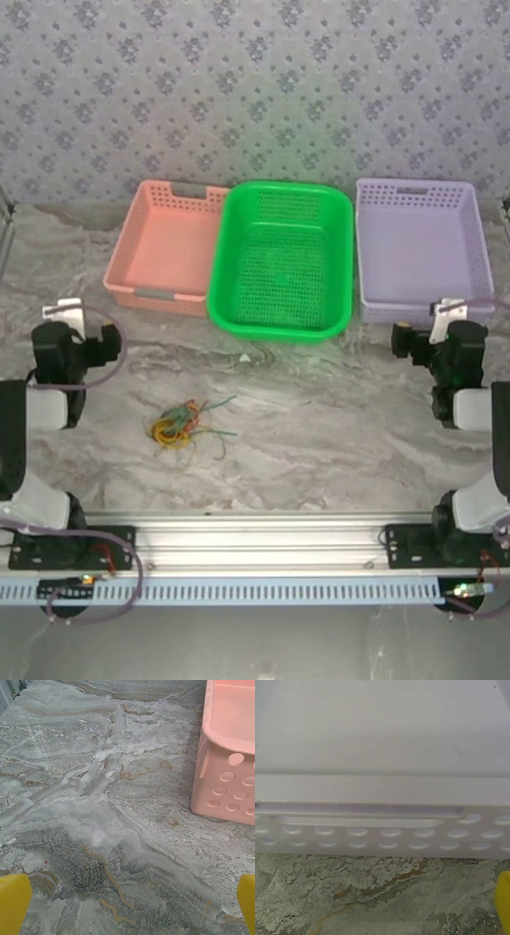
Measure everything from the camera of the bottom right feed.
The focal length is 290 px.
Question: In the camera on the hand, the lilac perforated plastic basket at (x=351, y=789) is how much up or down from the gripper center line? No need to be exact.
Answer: 3 centimetres up

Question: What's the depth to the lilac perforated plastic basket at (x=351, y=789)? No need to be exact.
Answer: 9 centimetres

